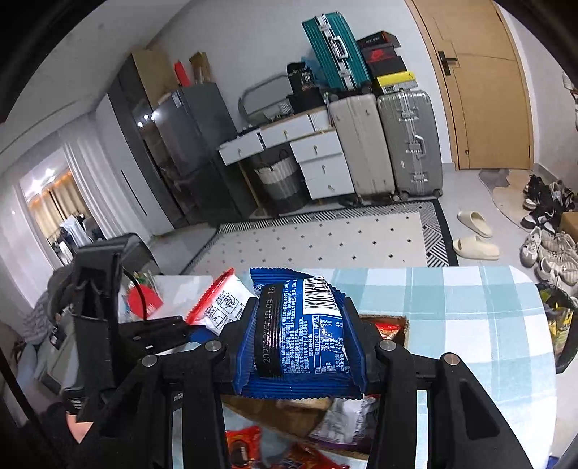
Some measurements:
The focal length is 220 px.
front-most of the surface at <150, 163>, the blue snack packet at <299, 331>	The blue snack packet at <299, 331>.
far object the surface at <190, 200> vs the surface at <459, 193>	The surface at <190, 200>.
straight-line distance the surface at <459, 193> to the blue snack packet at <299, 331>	1.84 m.
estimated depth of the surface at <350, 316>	0.10 m.
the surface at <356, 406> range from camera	0.21 m.
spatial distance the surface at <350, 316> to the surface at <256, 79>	2.30 m.
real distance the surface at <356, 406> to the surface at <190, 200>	2.70 m.
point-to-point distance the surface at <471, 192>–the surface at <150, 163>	3.45 m.
